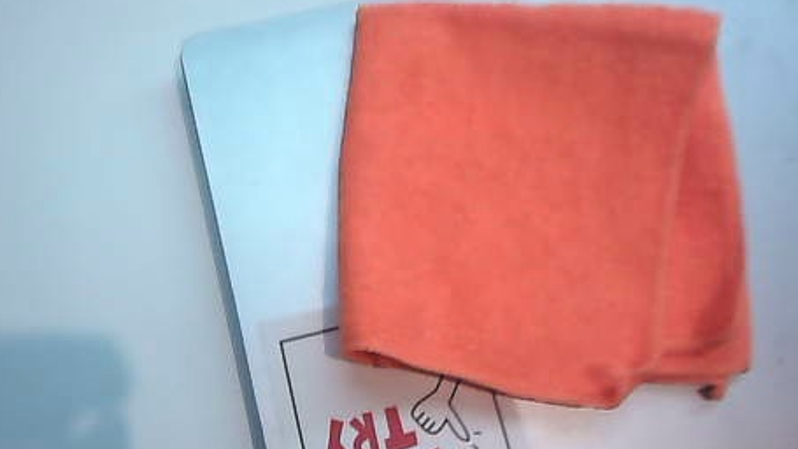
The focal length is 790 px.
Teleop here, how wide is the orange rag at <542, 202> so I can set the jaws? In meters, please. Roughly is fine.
approx. 0.16 meters
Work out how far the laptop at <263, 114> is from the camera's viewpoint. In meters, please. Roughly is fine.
approx. 0.34 meters
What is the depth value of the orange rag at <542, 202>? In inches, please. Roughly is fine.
approx. 12 inches
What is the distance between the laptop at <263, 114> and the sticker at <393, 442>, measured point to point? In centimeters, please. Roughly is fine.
approx. 14 centimeters
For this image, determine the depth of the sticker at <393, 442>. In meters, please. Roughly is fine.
approx. 0.30 meters
